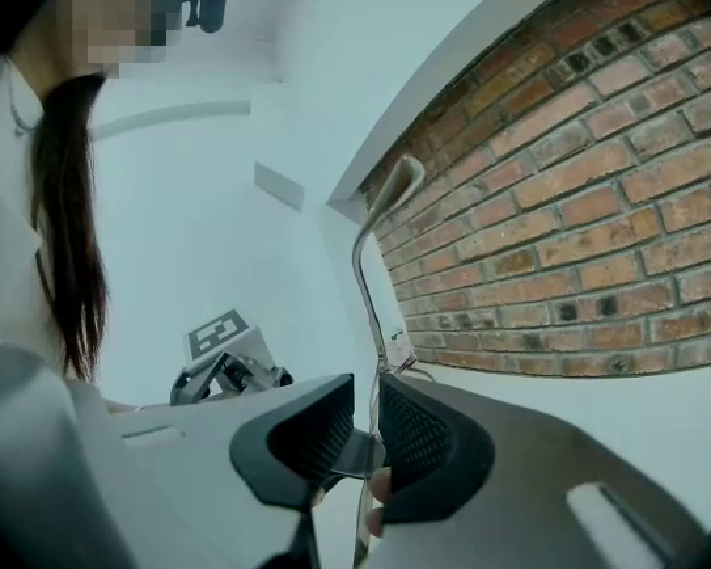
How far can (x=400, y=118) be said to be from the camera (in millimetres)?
378

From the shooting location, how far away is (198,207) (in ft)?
1.919

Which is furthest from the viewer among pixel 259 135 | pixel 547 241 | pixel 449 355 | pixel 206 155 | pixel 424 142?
pixel 259 135

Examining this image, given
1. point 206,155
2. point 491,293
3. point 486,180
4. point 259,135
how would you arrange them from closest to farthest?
point 486,180
point 491,293
point 206,155
point 259,135

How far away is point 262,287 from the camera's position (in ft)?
2.029

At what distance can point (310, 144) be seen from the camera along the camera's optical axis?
2.141 ft

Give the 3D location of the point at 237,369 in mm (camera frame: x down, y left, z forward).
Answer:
(66, 93, 138)

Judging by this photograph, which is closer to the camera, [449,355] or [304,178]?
[449,355]

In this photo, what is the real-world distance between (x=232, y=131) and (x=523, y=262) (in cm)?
112.8

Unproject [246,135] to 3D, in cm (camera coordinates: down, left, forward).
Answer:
(-63.0, 47.6, 67.3)

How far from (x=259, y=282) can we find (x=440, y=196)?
0.600 meters

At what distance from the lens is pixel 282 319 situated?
2.038ft

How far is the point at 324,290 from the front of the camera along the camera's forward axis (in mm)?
672

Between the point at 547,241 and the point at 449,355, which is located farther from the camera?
the point at 449,355

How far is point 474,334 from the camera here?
0.464m

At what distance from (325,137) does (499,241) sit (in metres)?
0.606

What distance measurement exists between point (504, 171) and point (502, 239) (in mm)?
144

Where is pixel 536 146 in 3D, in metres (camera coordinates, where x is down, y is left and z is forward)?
(-0.258, -0.333, 0.235)

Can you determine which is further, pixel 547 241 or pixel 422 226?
pixel 422 226

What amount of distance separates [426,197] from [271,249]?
1.696 feet

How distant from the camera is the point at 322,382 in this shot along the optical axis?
9.3cm

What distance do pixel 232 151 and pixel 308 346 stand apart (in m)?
0.820

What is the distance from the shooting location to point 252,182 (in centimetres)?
65.5
